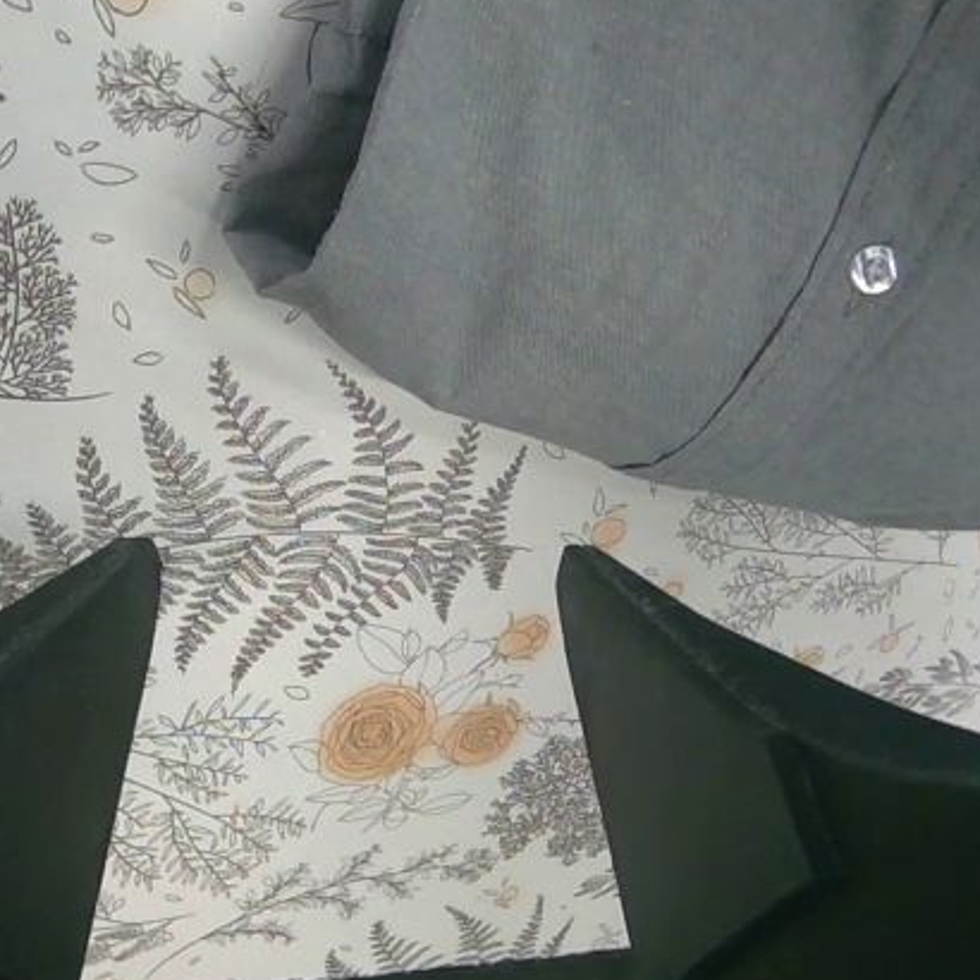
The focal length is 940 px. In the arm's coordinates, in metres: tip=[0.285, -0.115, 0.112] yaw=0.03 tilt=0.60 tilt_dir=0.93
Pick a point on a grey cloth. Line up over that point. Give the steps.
Grey cloth: at (577, 185)
Spot straight below the gripper: (208, 377)
Offset right in the image ≈ 0.070 m
Offset up in the image ≈ 0.048 m
Image right, in the arm's axes = (cos(yaw), sin(yaw)) = (cos(0.03), sin(0.03)) = (1.000, 0.030)
Image up, in the arm's axes = (-sin(yaw), cos(yaw)) = (-0.030, 1.000)
Move = offset right * image right + offset up * image up = 0.070 * (1.000, 0.030) + 0.048 * (-0.030, 1.000) = (0.069, 0.050) m
New position = tip + move = (0.285, -0.115) + (0.069, 0.050) = (0.354, -0.065) m
Distance to move = sqrt(0.069^2 + 0.050^2) = 0.085 m
Lined up to begin with (within 0.02 m)? 0.085 >= 0.02, so no
